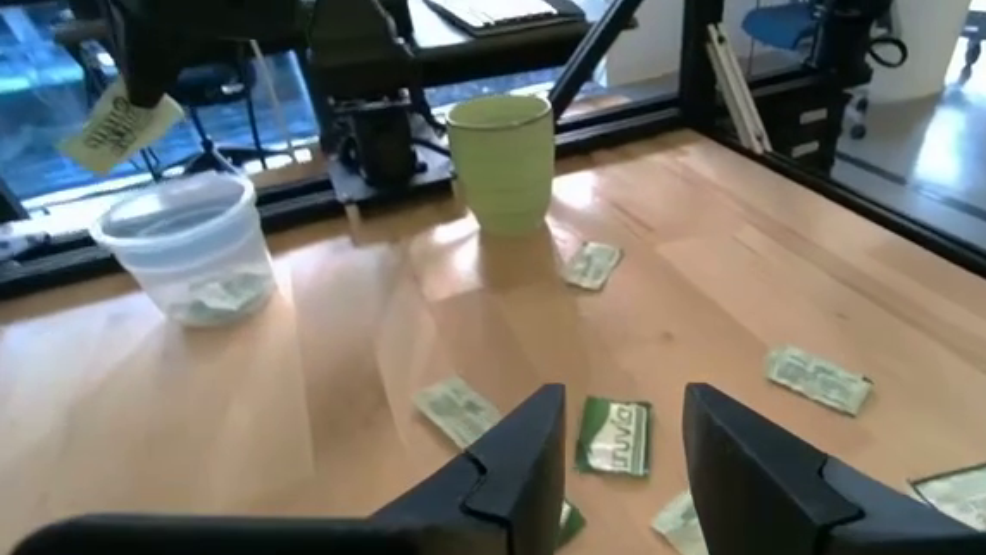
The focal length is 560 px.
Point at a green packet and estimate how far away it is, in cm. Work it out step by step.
Position in the image: (614, 435)
Edge pixels: (579, 433), (648, 439)
Size in the image = √((648 − 579)² + (439 − 433)²) = 69 px
Actual size ≈ 3.9 cm
Distance = focal length × actual size ÷ size in the image = 560 × 3.9 ÷ 69 = 31.7 cm
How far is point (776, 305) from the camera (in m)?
0.40
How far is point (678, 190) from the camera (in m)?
0.56
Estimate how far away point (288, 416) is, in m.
0.35
